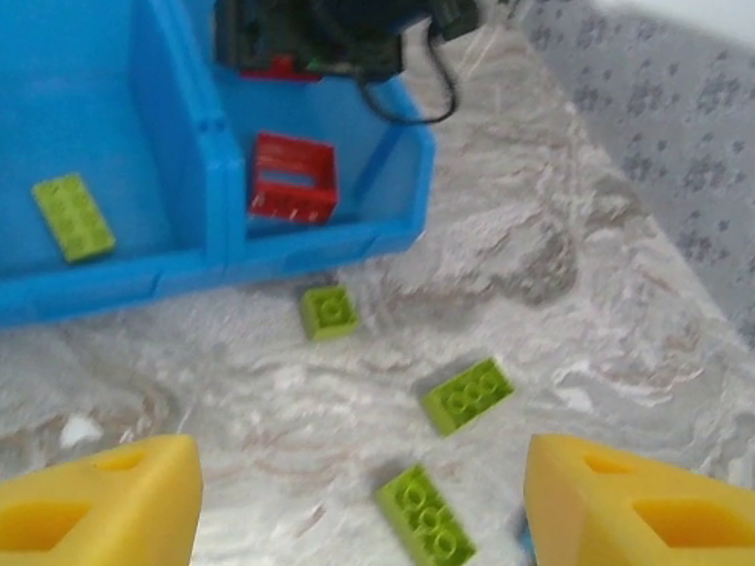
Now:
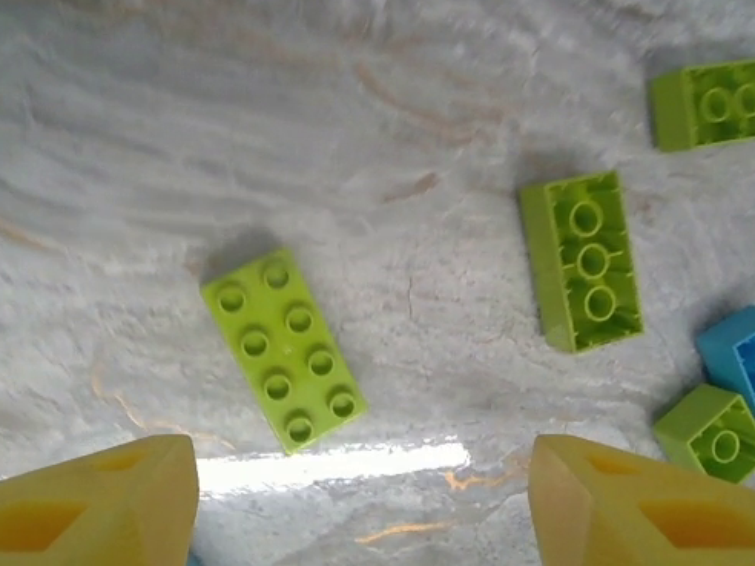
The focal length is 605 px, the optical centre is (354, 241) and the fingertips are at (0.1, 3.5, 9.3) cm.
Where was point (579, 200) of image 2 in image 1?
[407, 486]
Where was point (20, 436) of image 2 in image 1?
out of view
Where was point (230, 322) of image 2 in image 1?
out of view
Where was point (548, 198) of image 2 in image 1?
[389, 493]
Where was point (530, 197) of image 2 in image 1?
[380, 496]
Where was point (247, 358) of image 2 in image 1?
out of view
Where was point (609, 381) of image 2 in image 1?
out of view
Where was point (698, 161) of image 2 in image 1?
[468, 433]
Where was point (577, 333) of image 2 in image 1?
out of view
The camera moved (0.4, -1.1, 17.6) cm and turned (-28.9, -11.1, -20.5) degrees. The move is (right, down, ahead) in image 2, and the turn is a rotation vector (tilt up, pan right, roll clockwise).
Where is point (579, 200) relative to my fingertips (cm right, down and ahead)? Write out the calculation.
In image 1: (407, 486)
Lens distortion: small
Without the rotation = (407, 486) rotated by (28.9, 11.1, 20.5) degrees = (487, 199)
Disparity in x = 487 - 579 = -92 px
Pixels from centre = 487 - 354 = 133 px
Depth = (focal length * move right - pixels from centre * move ahead) / disparity = (605 * 0.4 - 133 * 17.6) / (-92) = (242 - 2340.8) / (-92) = -2098.8 / (-92) = 22.8 cm
Right of the camera = (x - centre x) * depth / focal length = (579 - 354) * 22.8 / 605 = 8.5 cm
Down from the camera = (y - centre y) * depth / focal length = (200 - 241) * 22.8 / 605 = -1.5 cm
From the fingertips = (right, down, depth) - fingertips = (8.5, -1.5, 22.8) - (0.1, 3.5, 9.3) = (8.4, -5.0, 13.5) cm
Between the fingers? no
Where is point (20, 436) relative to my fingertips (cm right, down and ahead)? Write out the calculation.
In image 1: out of view, so can't triangulate
Estimated depth ~ 19.5 cm
Right of the camera ~ -10.9 cm
Down from the camera ~ 6.4 cm
From the fingertips = (right, down, depth) - fingertips = (-10.9, 6.4, 19.5) - (0.1, 3.5, 9.3) = (-11.0, 2.9, 10.2) cm
Between the fingers? no
